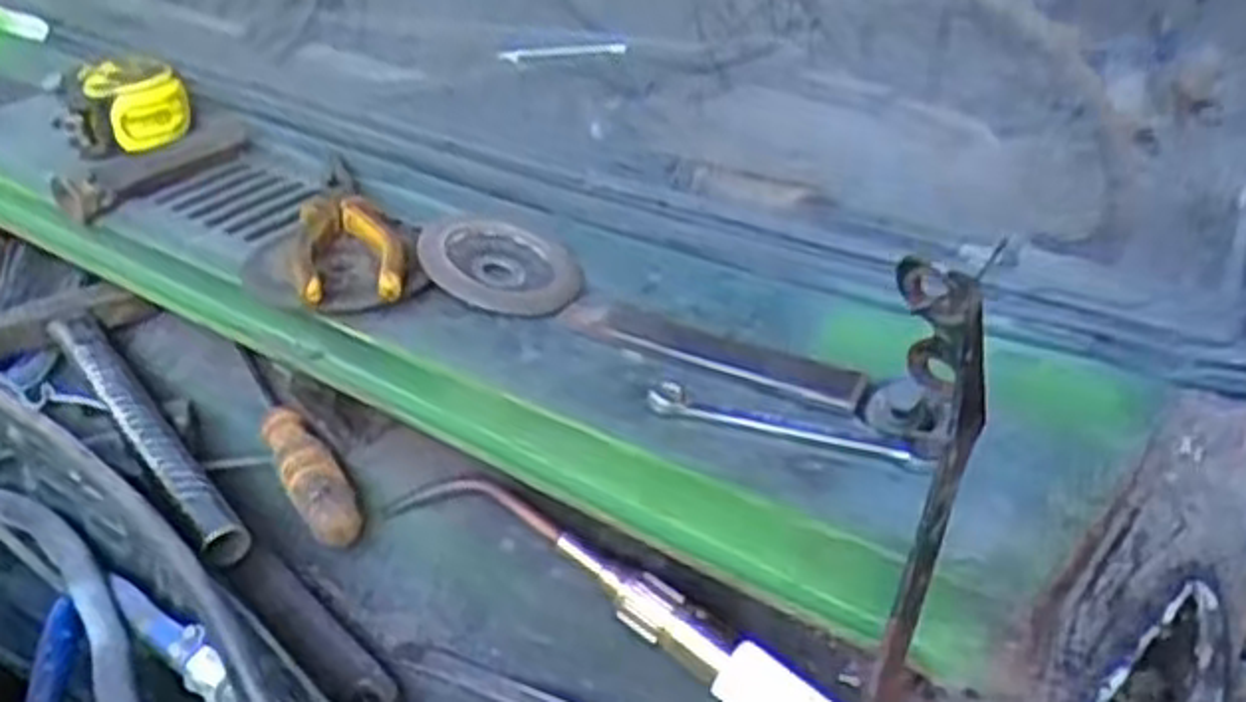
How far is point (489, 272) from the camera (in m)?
0.593
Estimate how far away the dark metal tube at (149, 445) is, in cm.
60.0
